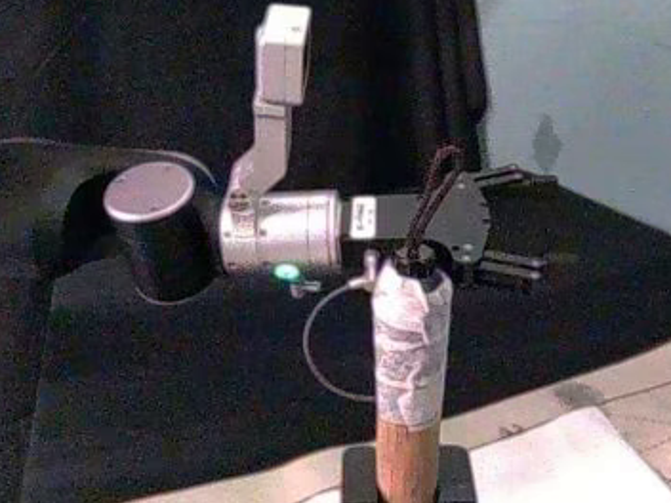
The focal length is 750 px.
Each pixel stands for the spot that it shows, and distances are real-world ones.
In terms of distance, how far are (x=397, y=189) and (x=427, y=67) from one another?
186 millimetres

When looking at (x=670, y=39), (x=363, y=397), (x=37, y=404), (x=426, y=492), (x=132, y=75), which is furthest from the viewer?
(x=132, y=75)

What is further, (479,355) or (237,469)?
(479,355)

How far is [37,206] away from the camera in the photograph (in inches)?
19.69

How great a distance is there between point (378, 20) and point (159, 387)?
640mm

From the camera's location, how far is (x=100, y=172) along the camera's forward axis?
518 millimetres

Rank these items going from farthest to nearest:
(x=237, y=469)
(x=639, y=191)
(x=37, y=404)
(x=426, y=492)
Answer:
(x=639, y=191), (x=37, y=404), (x=237, y=469), (x=426, y=492)

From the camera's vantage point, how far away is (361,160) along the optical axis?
3.564ft

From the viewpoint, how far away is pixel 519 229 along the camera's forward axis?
809 mm

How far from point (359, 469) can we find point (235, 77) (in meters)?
0.89

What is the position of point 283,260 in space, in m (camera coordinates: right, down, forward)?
(-0.033, 0.005, 0.489)

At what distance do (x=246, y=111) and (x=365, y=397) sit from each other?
0.56 meters

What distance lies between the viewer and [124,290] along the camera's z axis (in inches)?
31.65

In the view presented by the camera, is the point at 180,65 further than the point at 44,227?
Yes

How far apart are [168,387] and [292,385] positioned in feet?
0.33

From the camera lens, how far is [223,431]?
53.6cm

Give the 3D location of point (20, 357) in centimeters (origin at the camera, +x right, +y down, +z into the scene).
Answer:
(-39.2, 13.2, 95.6)

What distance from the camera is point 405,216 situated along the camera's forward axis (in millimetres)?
493

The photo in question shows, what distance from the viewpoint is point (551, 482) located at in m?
0.43

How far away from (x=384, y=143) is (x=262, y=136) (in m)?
0.67

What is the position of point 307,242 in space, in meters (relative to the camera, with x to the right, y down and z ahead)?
(-0.017, -0.006, 0.486)

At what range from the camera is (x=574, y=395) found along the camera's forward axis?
1.679ft

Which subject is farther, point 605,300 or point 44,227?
point 605,300
